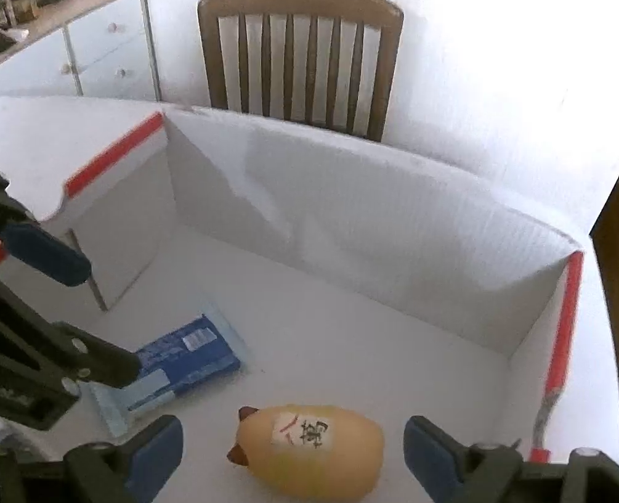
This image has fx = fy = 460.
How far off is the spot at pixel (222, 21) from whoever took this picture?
Its depth is about 91.5 centimetres.
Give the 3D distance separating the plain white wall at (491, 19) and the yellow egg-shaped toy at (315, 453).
Best guess: 93.8 centimetres.
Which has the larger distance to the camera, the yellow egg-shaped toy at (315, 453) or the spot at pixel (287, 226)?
It's the spot at pixel (287, 226).
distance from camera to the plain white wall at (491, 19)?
It's 82.0 centimetres away.
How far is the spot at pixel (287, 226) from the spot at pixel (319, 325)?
Estimated: 6.7 centimetres.
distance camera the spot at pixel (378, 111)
It's roughly 99.8 centimetres from the lens.
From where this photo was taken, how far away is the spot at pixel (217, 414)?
Looks like 24.7 centimetres.
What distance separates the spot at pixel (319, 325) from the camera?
Maybe 29.1 centimetres.
